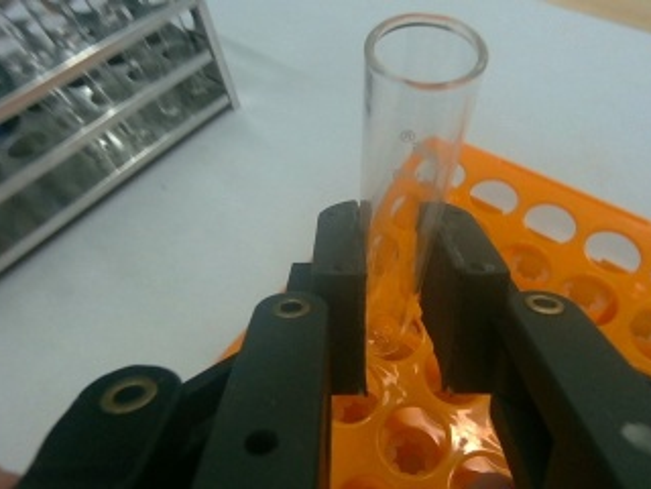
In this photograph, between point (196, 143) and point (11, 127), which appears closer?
point (11, 127)

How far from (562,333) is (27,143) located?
0.24 m

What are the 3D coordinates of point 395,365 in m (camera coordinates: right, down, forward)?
(0.021, 0.036, 0.131)

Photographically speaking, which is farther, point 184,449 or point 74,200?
point 74,200

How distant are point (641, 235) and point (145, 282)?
21.1 centimetres

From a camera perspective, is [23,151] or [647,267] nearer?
[647,267]

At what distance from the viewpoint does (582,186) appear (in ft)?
0.71

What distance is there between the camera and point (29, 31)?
22.0 centimetres

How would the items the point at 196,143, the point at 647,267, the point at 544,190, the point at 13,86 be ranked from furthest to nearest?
the point at 196,143 > the point at 13,86 > the point at 544,190 > the point at 647,267

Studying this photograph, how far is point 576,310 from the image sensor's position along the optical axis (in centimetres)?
7.0

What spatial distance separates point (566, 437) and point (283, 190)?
204 mm

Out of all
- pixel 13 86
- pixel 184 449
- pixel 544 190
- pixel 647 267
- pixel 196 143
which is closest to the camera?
pixel 184 449

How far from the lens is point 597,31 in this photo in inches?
11.41

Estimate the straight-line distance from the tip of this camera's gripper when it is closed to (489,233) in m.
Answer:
0.06

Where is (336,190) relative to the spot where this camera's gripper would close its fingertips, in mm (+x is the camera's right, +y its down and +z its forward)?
(-11, -37, 126)

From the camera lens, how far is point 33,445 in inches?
7.17

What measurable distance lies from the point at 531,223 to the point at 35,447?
8.35 inches

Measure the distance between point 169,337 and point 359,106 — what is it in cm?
17.1

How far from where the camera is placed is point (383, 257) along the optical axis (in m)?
0.09

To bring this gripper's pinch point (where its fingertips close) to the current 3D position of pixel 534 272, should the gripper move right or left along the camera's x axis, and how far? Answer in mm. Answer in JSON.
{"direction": "right", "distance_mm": 53}

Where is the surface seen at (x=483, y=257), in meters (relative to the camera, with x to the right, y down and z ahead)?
(0.029, 0.002, 0.080)

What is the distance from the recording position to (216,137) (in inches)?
10.70

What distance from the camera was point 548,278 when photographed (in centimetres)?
14.1

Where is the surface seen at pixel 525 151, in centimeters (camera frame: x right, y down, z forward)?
(11.1, -5.1, 23.6)

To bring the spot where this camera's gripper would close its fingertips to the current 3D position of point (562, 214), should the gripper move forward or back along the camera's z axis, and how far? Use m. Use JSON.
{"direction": "forward", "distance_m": 0.048}

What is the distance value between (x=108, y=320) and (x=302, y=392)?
0.18 meters

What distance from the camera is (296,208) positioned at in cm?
23.3
